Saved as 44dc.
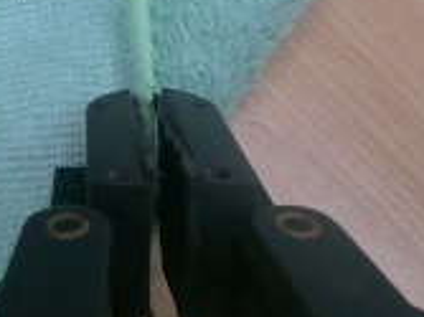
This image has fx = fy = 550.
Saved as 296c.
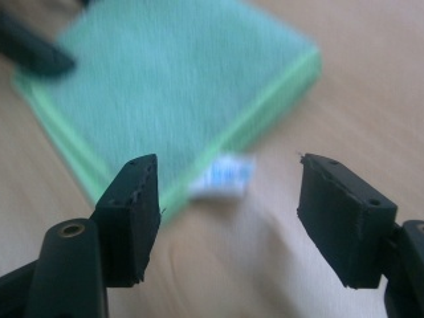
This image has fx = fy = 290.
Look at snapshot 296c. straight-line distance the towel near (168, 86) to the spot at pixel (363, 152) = 108 millimeters
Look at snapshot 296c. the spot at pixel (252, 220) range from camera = 135 millimeters
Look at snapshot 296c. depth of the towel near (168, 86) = 159 millimeters
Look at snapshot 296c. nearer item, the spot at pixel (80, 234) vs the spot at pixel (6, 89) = The spot at pixel (80, 234)
